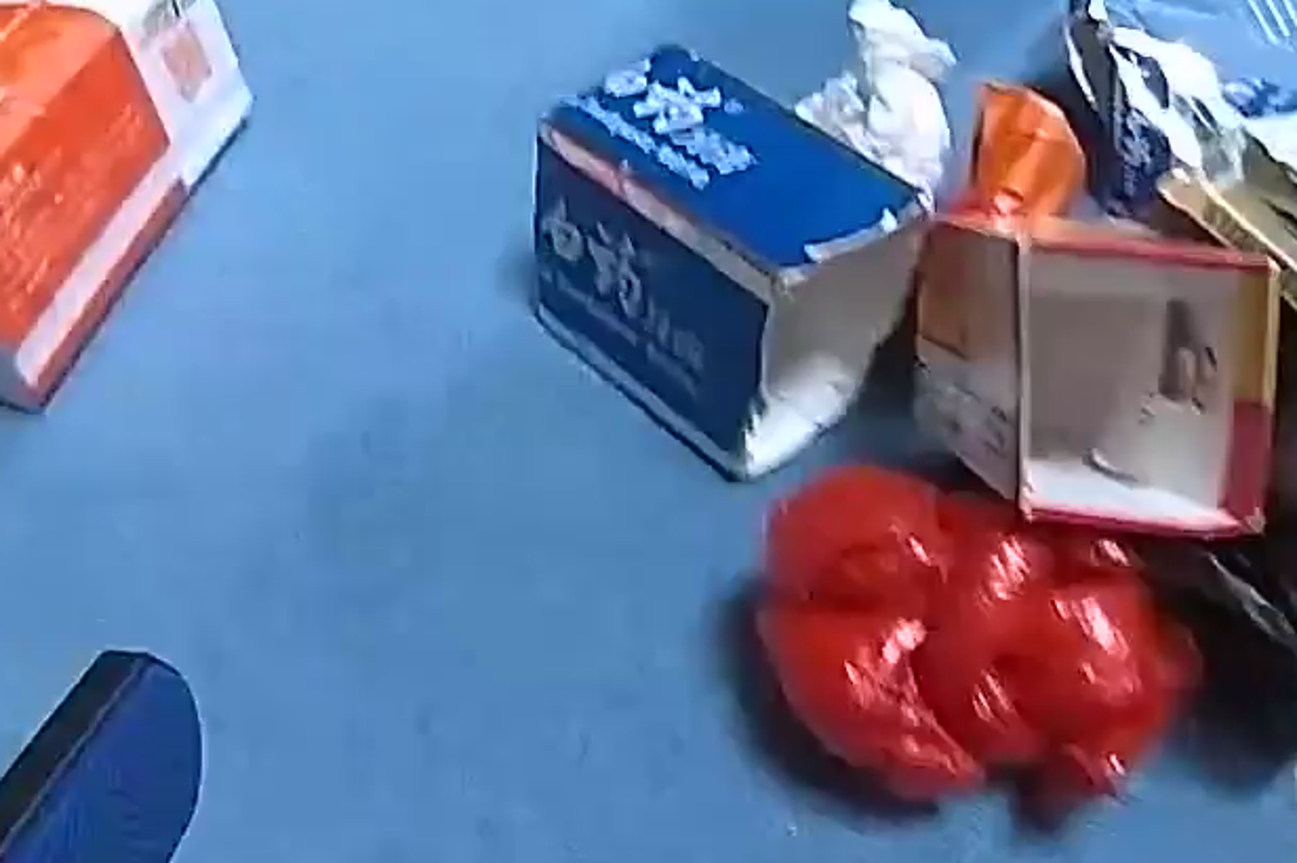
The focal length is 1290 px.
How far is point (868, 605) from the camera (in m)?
0.22
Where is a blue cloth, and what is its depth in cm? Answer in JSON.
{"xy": [428, 847], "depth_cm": 22.9}
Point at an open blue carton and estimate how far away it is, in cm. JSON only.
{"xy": [716, 251], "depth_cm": 26.0}
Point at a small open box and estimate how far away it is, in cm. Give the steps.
Pixel: (1112, 375)
Opposite edges: (1059, 523), (1131, 222)
Size in the image = √((1131 − 1059)² + (523 − 222)²) = 309 px
True size ≈ 5.1 cm
Depth = focal length × true size / size in the image = 1290 × 5.1 / 309 = 21.3 cm
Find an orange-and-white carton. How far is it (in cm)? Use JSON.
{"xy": [22, 169], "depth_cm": 30.1}
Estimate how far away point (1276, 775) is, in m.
0.21
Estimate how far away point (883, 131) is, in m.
0.31
